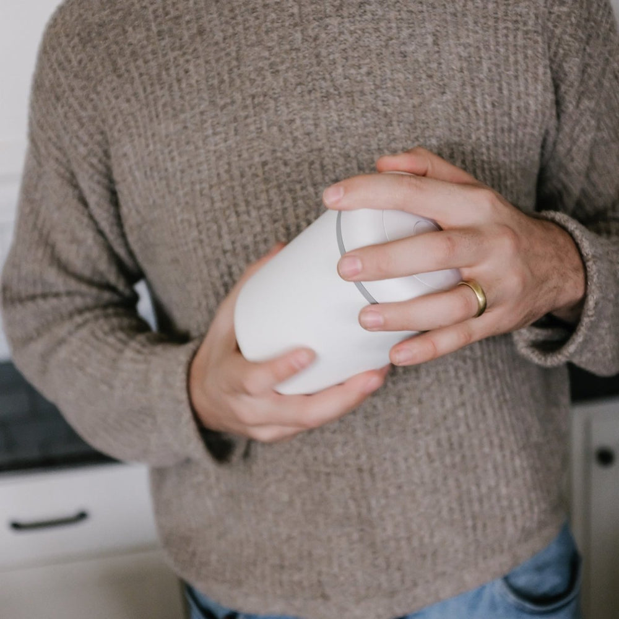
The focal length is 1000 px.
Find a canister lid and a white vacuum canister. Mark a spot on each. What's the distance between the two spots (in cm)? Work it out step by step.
Canister lid: at (387, 232), depth ≈ 57.8 cm
White vacuum canister: at (328, 298), depth ≈ 59.1 cm
Difference across the image ≈ 5.1 cm
Depth difference = 59.1 − 57.8 = 1.3 cm
Distance = √(difference across the image² + depth difference²) = √(5.1² + 1.3²) = 5.3 cm
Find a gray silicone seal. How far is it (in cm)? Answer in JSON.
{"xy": [343, 251], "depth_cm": 57.8}
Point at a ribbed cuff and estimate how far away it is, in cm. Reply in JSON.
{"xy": [592, 317], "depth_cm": 72.6}
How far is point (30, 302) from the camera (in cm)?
84.3
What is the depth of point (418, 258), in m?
0.561
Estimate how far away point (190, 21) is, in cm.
77.1
